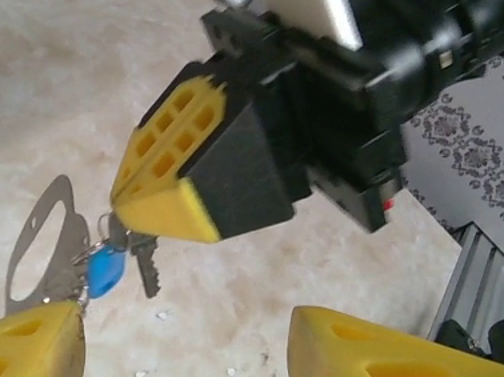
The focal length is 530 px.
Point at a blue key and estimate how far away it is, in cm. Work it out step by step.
Location: (107, 261)
Edge pixels: (86, 271), (121, 274)
Apparent span = √((121 − 86)² + (274 − 271)²) = 35 px
Physical span ≈ 1.5 cm
Distance = focal length × physical span / apparent span = 530 × 1.5 / 35 = 22.7 cm
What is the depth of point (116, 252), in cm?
22.3
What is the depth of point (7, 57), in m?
0.504
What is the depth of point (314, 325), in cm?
8.1
